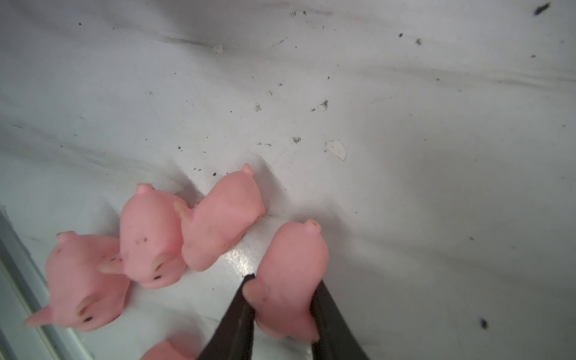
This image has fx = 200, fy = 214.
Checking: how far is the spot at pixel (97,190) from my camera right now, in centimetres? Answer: 12.7 centimetres
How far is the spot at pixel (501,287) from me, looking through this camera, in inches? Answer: 3.8 inches
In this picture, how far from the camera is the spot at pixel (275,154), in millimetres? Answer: 116 millimetres
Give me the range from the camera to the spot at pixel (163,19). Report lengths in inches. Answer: 5.3 inches
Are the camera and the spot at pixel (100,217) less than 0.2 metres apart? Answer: Yes
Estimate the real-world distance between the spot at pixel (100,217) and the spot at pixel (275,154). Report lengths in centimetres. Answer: 11.4 centimetres
